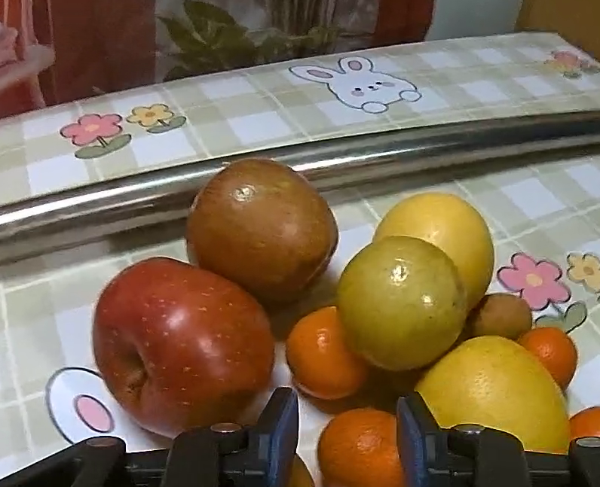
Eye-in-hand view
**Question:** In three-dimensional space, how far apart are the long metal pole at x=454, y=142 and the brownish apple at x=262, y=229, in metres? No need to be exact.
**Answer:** Straight line: 0.16 m.

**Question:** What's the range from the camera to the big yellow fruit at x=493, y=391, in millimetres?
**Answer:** Estimated at 173 mm.

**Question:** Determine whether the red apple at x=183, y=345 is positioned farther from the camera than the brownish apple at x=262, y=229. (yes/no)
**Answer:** no

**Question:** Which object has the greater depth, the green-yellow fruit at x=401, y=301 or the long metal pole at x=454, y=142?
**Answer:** The more distant is the long metal pole.

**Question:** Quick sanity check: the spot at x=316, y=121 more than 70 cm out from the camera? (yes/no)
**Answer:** no

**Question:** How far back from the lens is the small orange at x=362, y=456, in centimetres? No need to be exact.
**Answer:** Close to 17 cm.

